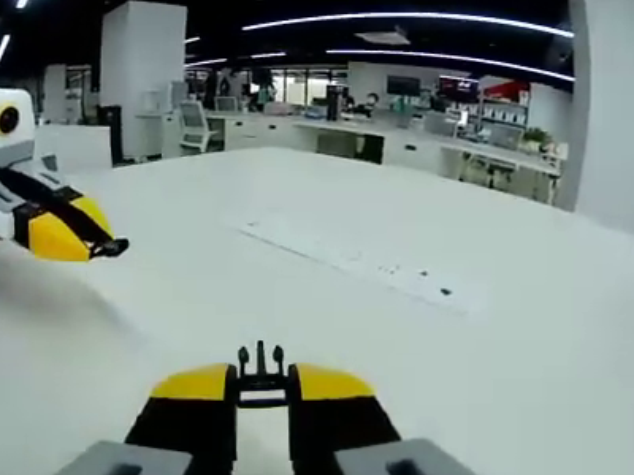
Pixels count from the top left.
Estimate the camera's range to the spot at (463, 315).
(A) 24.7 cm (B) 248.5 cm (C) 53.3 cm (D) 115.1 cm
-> A
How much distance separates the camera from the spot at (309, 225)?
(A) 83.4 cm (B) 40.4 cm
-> B
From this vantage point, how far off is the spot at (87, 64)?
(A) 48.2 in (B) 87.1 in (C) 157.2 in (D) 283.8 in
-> C
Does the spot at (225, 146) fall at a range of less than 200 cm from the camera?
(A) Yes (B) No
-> B
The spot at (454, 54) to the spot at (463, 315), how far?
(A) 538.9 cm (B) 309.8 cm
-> A
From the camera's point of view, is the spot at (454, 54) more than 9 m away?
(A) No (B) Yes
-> A
